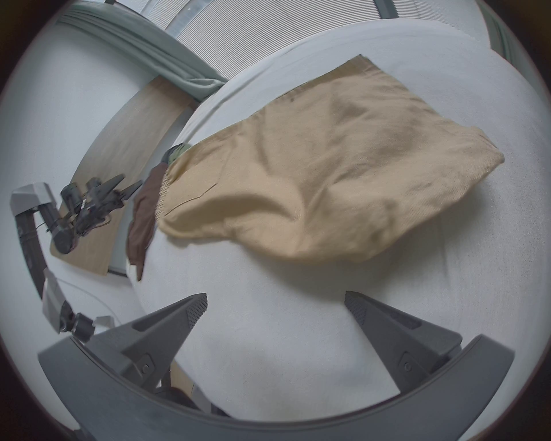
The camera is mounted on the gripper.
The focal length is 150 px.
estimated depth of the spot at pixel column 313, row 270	10.4 cm
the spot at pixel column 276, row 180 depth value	15.9 cm
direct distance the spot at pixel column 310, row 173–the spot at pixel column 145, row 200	54.2 cm
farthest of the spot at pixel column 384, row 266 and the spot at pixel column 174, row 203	the spot at pixel column 174, row 203
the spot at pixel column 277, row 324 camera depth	10.3 cm
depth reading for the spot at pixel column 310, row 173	13.5 cm
